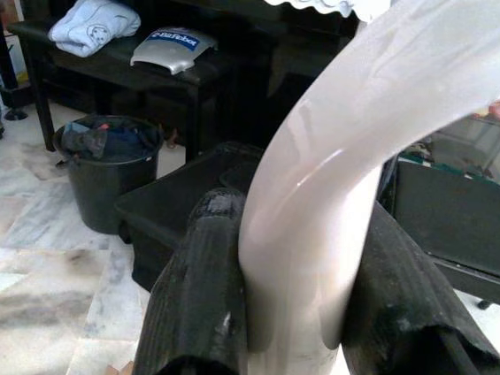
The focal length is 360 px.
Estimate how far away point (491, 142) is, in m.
1.266
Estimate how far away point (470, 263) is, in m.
0.555
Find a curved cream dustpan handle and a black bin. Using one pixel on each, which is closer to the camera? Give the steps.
Curved cream dustpan handle: pixel (432, 61), depth: about 6.7 cm
Black bin: pixel (100, 180), depth: about 89.8 cm
Compare the depths: 6.7 < 89.8
Answer: curved cream dustpan handle
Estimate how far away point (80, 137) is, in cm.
92.9
